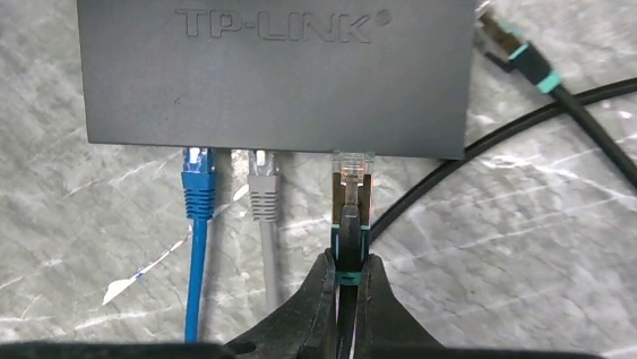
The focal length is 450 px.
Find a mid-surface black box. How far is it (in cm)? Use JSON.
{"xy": [273, 45], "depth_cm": 17.6}
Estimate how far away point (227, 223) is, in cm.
21.9
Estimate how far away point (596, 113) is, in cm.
20.3
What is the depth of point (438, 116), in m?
0.180
